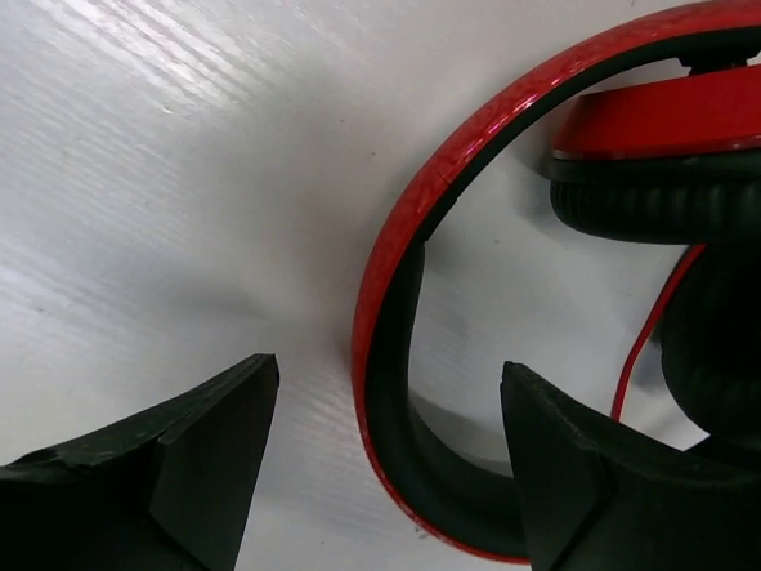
**If a photographer sorted just the headphones at pixel (702, 160) and the red ear cup at pixel (738, 329) into near and far layers, would the red ear cup at pixel (738, 329) go in the foreground or the background?**
the background

**Suppose both were swapped for identical balls at the same spots. Which ball would appear larger, the headphones at pixel (702, 160) or the red ear cup at pixel (738, 329)?**
the headphones

